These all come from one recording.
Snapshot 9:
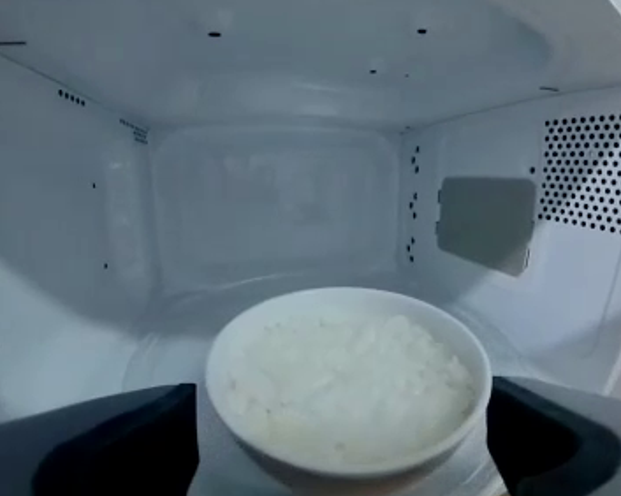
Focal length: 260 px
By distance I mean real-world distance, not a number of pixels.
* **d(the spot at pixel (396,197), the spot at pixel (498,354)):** 208 mm
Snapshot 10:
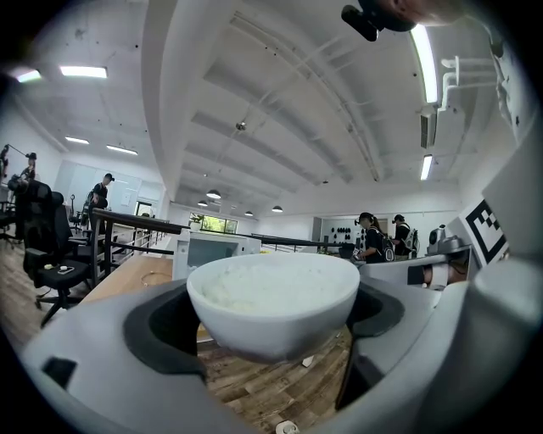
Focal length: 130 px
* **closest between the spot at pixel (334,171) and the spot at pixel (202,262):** The spot at pixel (202,262)
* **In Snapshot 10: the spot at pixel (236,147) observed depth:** 3645 mm
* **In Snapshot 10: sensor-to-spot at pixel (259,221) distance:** 6762 mm
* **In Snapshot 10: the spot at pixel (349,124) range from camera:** 2029 mm
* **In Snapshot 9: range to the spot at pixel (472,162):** 189 mm
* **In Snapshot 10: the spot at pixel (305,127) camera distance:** 2690 mm
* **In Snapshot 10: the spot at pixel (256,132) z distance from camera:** 3078 mm
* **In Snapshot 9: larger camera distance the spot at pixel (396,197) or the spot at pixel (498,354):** The spot at pixel (396,197)
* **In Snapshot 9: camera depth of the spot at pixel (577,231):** 107 mm
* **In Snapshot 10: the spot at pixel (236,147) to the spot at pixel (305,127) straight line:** 2164 mm
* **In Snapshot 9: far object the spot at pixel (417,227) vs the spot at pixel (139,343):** The spot at pixel (417,227)
